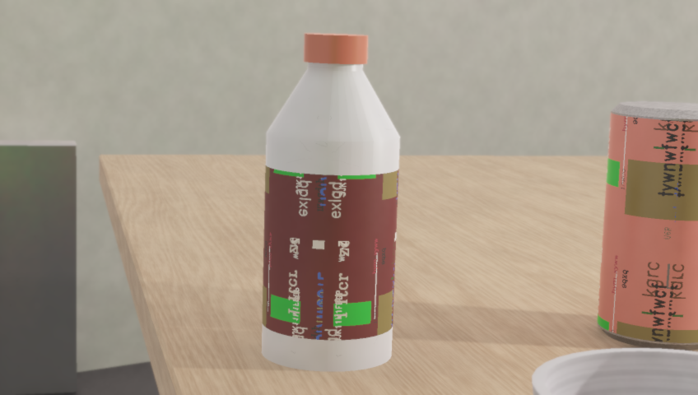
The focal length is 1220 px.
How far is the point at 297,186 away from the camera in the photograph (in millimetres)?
553

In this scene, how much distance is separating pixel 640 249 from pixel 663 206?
2.5 cm

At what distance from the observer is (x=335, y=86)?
0.557 metres

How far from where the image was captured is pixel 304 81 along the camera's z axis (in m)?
0.566

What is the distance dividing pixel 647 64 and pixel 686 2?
281 millimetres

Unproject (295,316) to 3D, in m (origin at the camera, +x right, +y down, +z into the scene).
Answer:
(-0.025, 0.055, 0.562)

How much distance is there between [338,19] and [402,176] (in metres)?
2.272

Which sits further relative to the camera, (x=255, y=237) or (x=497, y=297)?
(x=255, y=237)

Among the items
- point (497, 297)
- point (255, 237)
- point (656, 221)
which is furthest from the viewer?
point (255, 237)

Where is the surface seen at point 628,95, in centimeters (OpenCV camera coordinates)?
(95.8, -35.1, 417.2)

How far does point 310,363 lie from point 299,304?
28 mm

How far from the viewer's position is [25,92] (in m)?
2.969

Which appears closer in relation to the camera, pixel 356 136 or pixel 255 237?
pixel 356 136

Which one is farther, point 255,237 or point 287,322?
point 255,237

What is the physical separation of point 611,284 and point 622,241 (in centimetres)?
2.4

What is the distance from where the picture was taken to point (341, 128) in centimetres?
54.9

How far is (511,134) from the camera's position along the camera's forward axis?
3.893 metres

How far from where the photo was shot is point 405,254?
2.754 ft

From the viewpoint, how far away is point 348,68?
0.561 m

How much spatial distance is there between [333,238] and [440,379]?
0.266 feet

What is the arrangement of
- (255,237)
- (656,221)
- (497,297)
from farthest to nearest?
(255,237)
(497,297)
(656,221)

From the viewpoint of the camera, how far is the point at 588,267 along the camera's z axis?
81.5 cm

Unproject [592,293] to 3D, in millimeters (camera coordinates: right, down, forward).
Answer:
(148, 58, 740)
